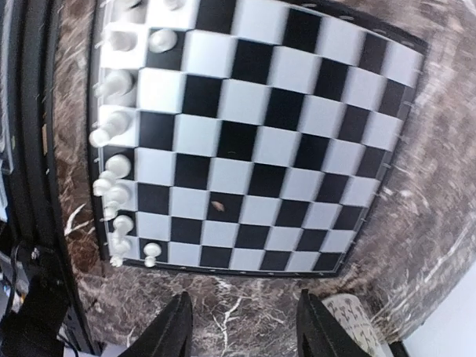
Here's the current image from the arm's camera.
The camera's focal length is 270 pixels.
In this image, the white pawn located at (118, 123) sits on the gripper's left.
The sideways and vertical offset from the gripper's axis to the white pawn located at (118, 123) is 10 centimeters to the left and 4 centimeters up.
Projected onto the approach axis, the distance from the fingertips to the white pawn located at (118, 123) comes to 12 centimeters.
